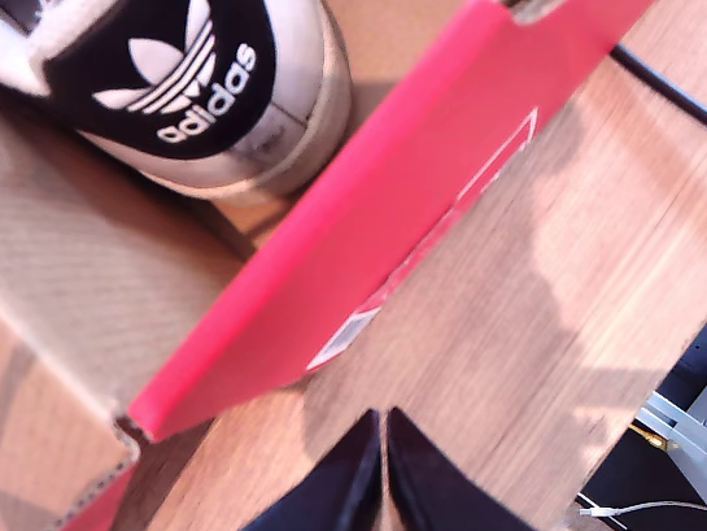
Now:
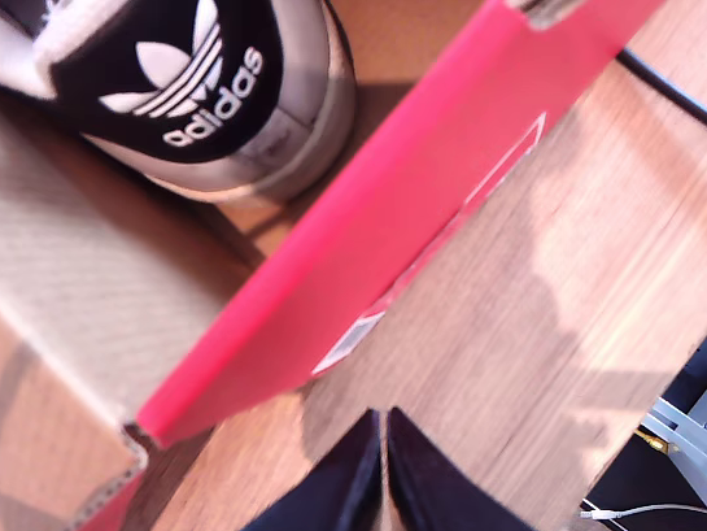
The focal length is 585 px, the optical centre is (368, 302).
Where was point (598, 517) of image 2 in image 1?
[597, 514]
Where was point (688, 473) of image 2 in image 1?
[687, 470]
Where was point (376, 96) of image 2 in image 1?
[372, 93]
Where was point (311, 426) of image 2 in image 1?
[307, 421]
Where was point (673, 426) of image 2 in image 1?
[672, 423]
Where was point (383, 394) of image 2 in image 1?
[379, 389]
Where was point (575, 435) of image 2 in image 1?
[569, 430]
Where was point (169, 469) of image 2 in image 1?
[167, 464]
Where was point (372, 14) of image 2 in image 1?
[368, 12]
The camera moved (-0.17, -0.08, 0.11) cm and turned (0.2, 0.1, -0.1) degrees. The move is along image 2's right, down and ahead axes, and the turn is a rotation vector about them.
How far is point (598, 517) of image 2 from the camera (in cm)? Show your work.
Match in image 1: (597, 514)
Lens distortion: small
With the camera's turn undone = (597, 514) rotated by (-0.2, -0.1, 0.1) degrees = (596, 517)
Shift in x = 596 - 598 = -2 px, too small to triangulate
Depth by eye: about 88.2 cm
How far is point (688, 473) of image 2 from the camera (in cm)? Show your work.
Match in image 1: (687, 470)
Lens distortion: small
With the camera's turn undone = (687, 470) rotated by (-0.2, -0.1, 0.1) degrees = (686, 473)
Shift in x = 686 - 688 = -2 px, too small to triangulate
Depth by eye: about 67.0 cm
